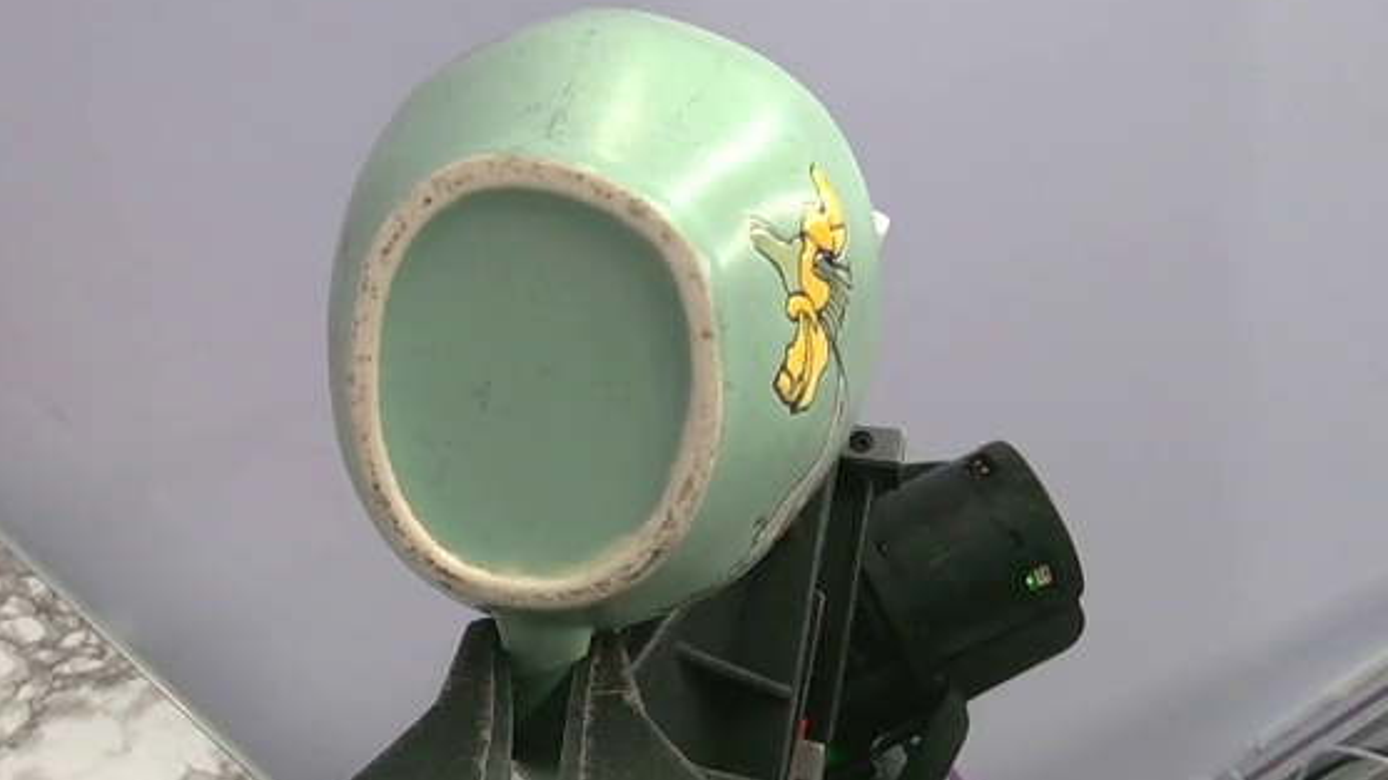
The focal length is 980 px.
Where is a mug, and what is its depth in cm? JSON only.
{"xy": [604, 282], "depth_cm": 10.0}
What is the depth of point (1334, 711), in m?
0.641
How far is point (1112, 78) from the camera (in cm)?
55.5
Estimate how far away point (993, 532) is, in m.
0.295
